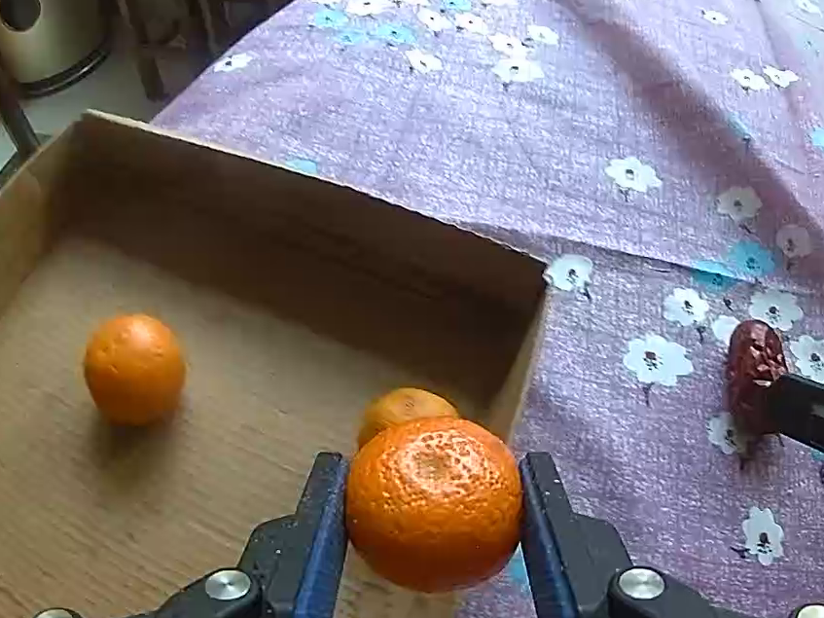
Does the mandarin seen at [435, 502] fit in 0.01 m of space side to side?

Nope.

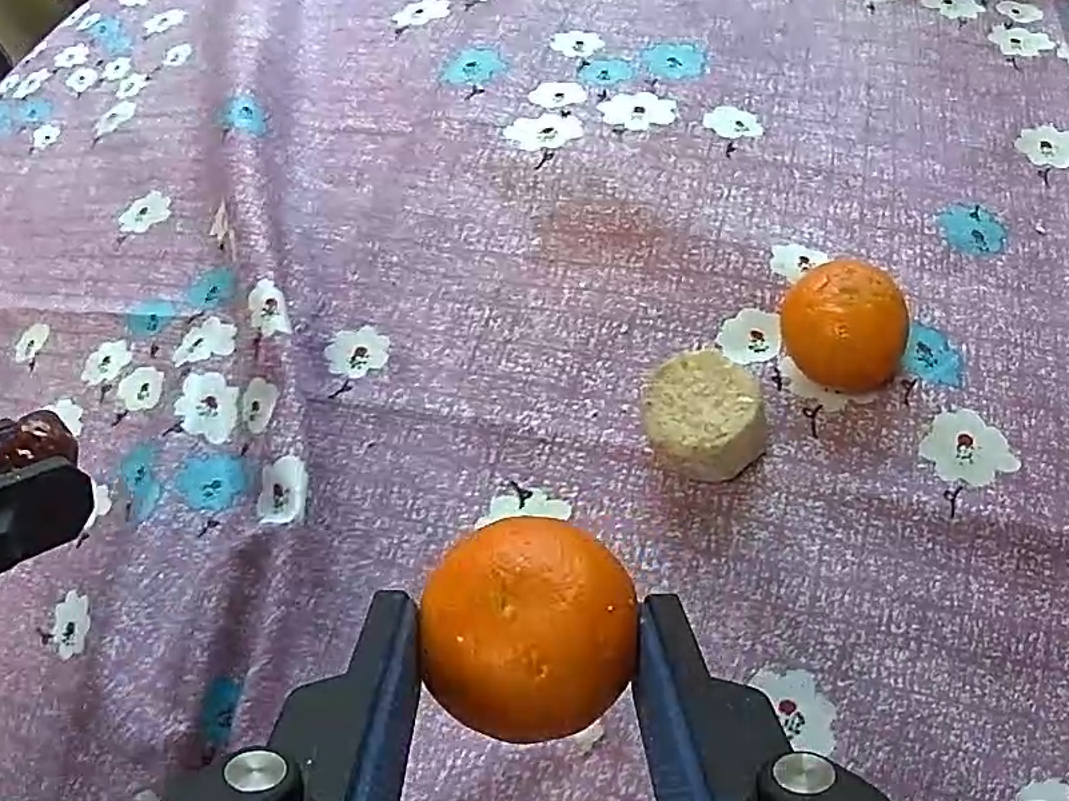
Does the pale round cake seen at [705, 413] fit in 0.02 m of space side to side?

Nope.

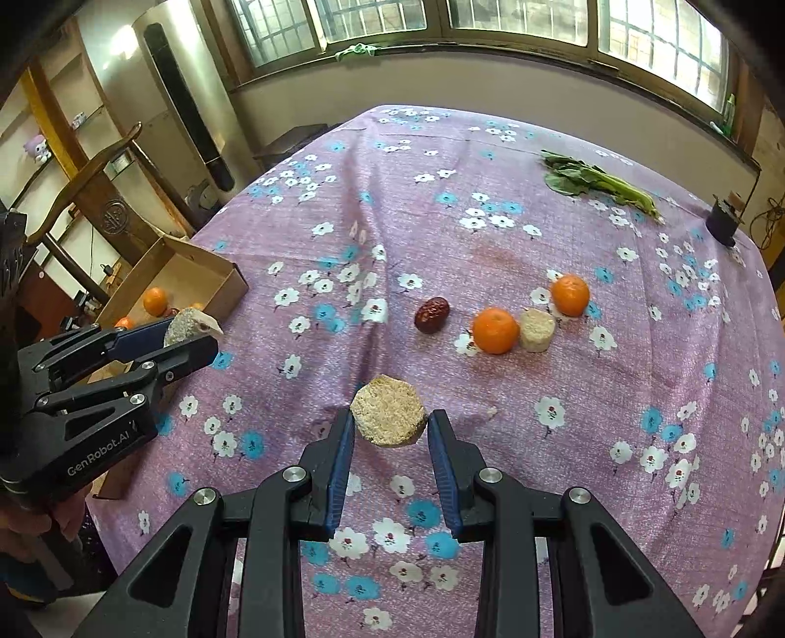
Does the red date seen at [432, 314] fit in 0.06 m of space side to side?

Yep.

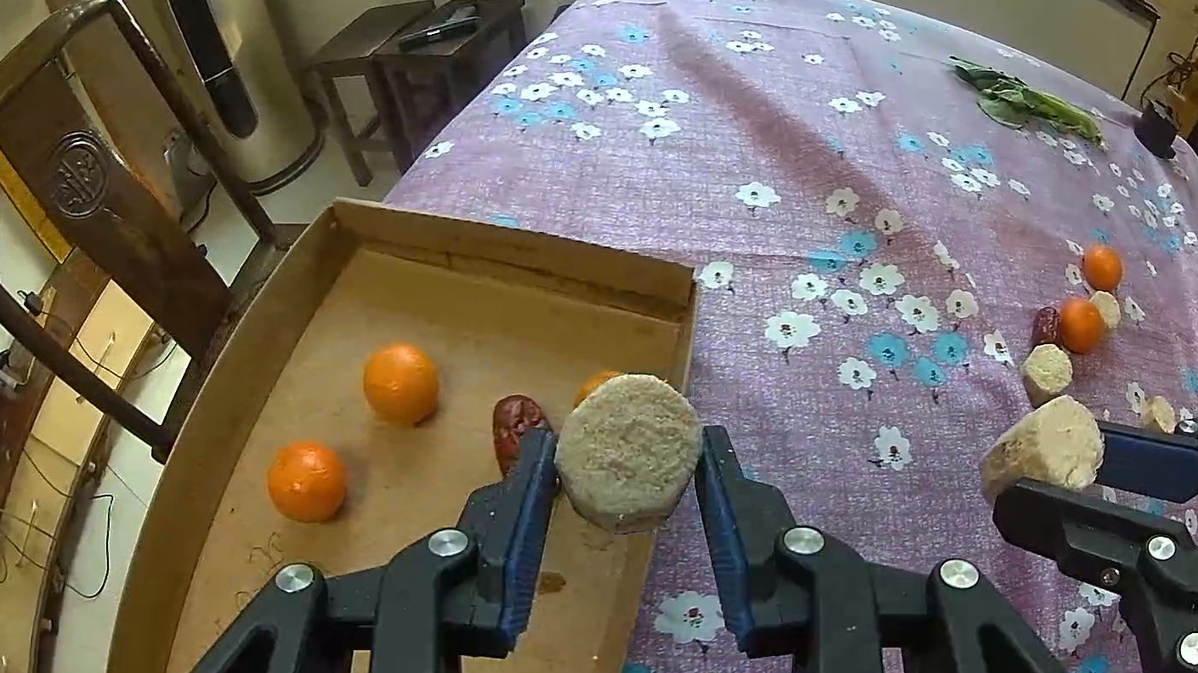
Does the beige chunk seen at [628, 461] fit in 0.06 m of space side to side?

Yep.

